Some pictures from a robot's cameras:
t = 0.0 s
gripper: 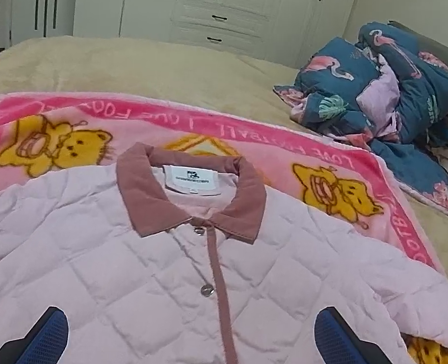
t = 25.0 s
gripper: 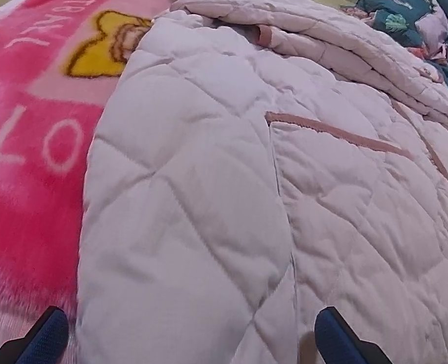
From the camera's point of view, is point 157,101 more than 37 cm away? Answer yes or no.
No
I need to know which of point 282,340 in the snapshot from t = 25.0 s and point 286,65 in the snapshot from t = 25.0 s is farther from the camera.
Point 286,65 in the snapshot from t = 25.0 s
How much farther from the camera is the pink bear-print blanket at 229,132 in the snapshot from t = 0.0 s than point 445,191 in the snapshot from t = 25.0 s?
48 cm
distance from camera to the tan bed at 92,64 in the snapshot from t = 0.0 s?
98 cm
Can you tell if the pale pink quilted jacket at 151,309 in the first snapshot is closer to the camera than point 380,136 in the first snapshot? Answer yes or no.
Yes
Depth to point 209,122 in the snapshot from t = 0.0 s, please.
71 cm
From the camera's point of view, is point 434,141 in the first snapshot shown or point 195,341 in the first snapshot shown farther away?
Point 434,141 in the first snapshot shown
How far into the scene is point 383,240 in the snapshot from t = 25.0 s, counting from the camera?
15 cm
